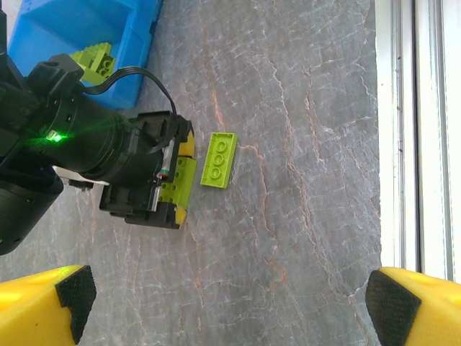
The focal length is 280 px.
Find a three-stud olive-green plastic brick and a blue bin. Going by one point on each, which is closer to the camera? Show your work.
Three-stud olive-green plastic brick: pixel (223, 143), depth ~ 33.6 cm
Blue bin: pixel (52, 28), depth ~ 50.5 cm
Compare the depths: 33.6 < 50.5
Closer: three-stud olive-green plastic brick
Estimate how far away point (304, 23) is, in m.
0.327
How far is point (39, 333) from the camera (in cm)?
6.8
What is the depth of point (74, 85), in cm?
19.6
